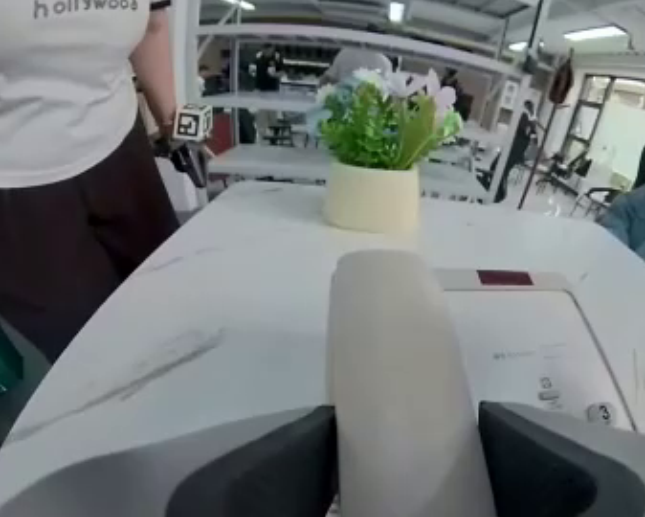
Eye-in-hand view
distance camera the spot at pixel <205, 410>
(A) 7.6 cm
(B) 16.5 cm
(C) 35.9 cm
B

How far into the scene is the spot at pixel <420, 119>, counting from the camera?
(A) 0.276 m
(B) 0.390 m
A

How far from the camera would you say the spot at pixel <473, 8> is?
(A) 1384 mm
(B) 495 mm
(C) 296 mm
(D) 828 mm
A

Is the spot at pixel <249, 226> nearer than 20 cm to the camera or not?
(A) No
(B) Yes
A

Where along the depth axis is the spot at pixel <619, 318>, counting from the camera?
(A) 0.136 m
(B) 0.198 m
B

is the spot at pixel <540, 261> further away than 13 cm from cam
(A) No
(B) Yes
B

